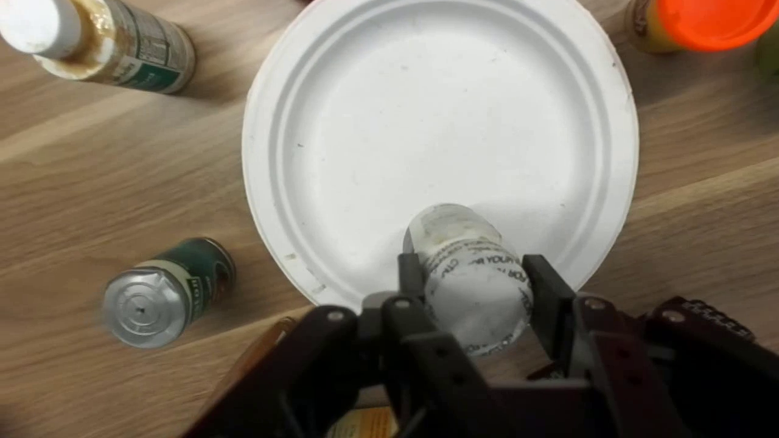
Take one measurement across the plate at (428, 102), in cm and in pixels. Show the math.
Real size ≈ 21.9 cm
Opposite edges: (243, 155), (637, 155)
Size in the image = 637 - 243 = 394 px
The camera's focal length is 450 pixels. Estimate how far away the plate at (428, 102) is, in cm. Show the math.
Depth = focal length * real size / size in the image = 450 * 21.9 / 394 = 25.0 cm
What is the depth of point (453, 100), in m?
0.257
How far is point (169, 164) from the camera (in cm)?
27.9
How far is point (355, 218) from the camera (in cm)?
27.6
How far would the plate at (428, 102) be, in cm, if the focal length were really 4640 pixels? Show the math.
Depth = focal length * real size / size in the image = 4640 * 21.9 / 394 = 257.9 cm
